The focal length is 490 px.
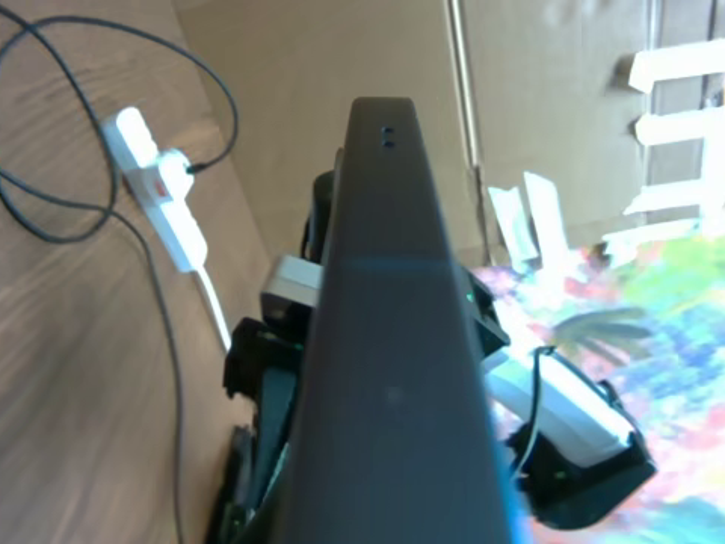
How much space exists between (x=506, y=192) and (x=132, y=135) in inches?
26.28

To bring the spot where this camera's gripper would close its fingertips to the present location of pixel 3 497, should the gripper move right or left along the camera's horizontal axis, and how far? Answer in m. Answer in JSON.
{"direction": "left", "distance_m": 0.239}

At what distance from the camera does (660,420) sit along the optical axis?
4.123 feet

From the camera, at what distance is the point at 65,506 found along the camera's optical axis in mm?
369

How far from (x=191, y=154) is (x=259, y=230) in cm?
26.9

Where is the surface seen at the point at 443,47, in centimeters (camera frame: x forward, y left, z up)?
(80.8, -13.2, 36.8)

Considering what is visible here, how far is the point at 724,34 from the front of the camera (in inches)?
31.41

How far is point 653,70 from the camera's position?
82.6 centimetres

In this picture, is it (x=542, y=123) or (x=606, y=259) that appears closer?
(x=542, y=123)

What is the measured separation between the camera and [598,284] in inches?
41.41

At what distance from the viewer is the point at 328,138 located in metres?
0.89

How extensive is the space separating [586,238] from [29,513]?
97.6cm

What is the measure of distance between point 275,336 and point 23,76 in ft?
1.15

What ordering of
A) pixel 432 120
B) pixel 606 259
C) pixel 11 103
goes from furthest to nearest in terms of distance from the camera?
pixel 606 259
pixel 432 120
pixel 11 103

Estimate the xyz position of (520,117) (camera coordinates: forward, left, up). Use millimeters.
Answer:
(867, -274, 270)

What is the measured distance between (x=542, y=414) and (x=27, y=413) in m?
0.41

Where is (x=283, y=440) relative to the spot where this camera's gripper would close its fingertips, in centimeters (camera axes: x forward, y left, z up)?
(14.8, 3.5, -5.0)

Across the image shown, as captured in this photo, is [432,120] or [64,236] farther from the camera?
[432,120]

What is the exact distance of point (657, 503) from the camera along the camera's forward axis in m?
1.42

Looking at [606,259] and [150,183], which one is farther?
[606,259]

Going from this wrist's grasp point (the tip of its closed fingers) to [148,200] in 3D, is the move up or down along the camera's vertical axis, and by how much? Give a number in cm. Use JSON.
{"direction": "up", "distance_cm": 11.7}

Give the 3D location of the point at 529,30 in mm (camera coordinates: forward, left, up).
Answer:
(796, -267, 387)

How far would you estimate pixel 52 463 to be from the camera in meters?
0.36

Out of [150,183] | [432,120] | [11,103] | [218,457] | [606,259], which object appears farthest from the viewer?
[606,259]

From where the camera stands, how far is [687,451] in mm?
1300

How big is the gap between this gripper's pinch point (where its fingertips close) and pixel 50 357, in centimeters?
38.1

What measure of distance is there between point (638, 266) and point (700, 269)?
0.13m
